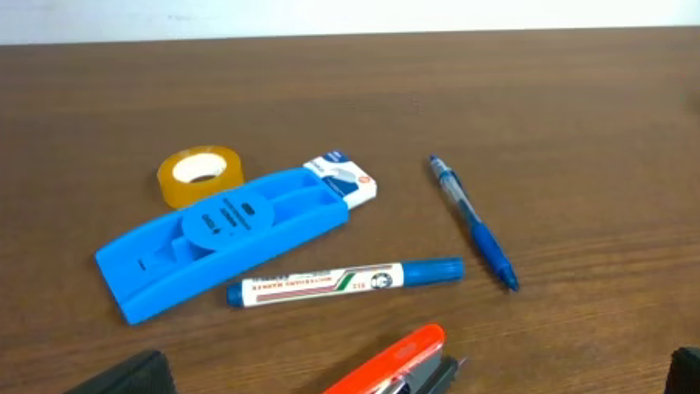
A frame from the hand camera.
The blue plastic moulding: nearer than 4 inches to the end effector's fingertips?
No.

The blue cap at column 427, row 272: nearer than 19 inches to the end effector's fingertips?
Yes.

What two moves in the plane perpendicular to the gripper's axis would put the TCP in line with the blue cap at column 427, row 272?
0.1 inches right; 4.2 inches down.

